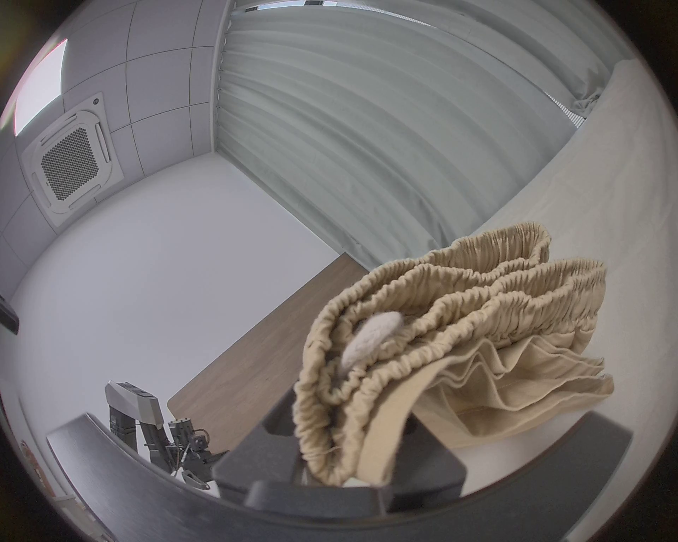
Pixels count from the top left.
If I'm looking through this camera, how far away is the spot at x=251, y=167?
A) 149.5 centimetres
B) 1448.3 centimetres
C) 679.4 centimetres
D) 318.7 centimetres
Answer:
A) 149.5 centimetres
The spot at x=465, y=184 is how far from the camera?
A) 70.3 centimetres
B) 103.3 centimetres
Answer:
A) 70.3 centimetres
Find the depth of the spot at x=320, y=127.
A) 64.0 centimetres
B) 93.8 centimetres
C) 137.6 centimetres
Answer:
B) 93.8 centimetres
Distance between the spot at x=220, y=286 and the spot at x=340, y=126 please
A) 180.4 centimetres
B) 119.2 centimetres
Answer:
B) 119.2 centimetres
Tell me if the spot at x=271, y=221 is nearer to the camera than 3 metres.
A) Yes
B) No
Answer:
A) Yes
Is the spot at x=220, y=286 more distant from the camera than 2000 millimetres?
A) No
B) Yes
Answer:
A) No
